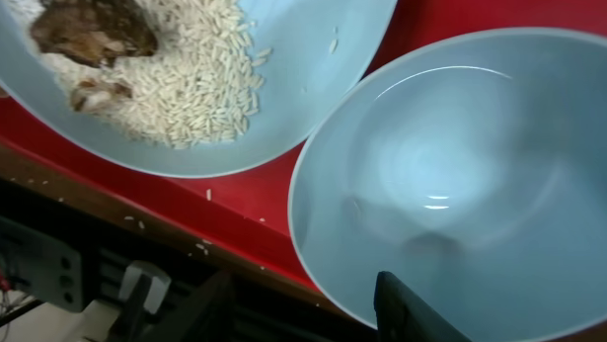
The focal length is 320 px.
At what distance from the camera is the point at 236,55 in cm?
13.0

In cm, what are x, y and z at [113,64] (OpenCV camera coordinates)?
(-8.3, -4.6, 13.9)

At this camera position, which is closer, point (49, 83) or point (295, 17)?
point (295, 17)

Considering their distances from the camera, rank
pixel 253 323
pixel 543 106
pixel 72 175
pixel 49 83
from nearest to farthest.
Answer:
pixel 543 106
pixel 49 83
pixel 72 175
pixel 253 323

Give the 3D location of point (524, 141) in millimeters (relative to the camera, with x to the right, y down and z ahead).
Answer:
(88, -12, 126)

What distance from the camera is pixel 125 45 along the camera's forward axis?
12.4cm

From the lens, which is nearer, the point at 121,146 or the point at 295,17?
the point at 295,17

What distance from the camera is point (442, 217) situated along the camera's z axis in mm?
151

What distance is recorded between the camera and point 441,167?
141mm

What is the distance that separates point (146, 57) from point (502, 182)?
16.2 cm

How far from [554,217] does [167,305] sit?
0.711ft

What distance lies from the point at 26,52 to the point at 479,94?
193 mm

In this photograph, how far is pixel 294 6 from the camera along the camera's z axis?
0.386ft

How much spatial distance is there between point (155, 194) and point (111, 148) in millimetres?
33

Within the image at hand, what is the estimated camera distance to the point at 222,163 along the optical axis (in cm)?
15.2

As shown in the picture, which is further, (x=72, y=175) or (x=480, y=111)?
(x=72, y=175)

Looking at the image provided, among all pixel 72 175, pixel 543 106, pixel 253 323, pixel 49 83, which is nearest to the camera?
pixel 543 106

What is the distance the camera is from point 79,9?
0.380 feet

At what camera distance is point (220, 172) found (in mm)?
152

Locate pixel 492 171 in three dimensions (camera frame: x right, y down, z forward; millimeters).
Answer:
(81, 0, 137)

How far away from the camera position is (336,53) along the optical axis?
0.391 ft

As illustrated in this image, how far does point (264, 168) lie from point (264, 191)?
1.4 cm

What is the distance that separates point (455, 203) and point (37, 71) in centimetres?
19.9
